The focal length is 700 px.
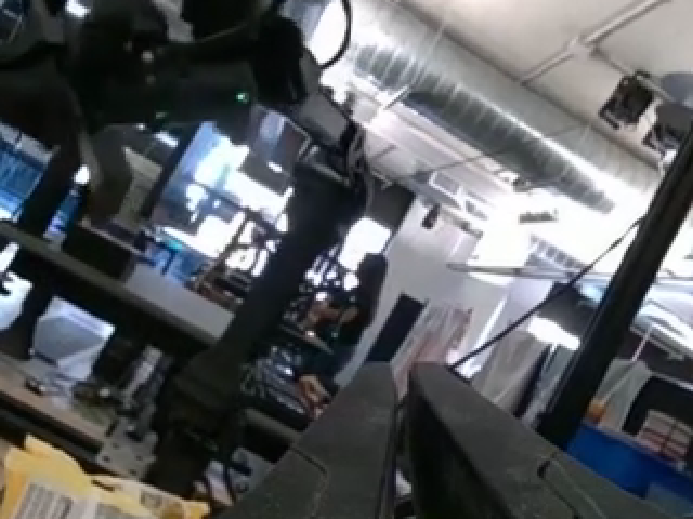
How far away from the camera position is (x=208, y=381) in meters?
0.753

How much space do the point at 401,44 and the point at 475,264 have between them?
1679 millimetres

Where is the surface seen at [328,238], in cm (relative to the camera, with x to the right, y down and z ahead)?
(-2.0, -2.1, 74.4)

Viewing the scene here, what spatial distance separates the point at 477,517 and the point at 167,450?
74.2 centimetres

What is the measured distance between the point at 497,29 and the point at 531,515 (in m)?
4.604

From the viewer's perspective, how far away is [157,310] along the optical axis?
1.145 metres

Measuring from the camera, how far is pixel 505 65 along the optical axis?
15.389ft

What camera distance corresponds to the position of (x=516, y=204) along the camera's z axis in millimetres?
5312

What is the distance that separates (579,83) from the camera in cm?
439.3

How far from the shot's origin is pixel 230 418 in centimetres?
76.8

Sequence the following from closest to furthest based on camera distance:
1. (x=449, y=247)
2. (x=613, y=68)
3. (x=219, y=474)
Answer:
(x=219, y=474) < (x=613, y=68) < (x=449, y=247)

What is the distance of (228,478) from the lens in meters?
0.789

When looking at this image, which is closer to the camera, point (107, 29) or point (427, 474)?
point (427, 474)

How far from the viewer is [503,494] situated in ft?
0.214

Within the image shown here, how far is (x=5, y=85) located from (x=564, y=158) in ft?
15.141

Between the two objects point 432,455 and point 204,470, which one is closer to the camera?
point 432,455

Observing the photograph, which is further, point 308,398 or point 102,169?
point 308,398

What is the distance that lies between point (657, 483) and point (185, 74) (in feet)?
8.150

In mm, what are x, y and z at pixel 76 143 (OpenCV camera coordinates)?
(-162, -69, 419)

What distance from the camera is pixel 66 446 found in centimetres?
75.2

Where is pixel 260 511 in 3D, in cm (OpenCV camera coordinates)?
(-0.8, 2.2, 6.2)

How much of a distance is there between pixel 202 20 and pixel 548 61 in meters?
4.255

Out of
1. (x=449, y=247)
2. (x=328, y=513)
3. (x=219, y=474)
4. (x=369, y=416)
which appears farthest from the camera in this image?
(x=449, y=247)
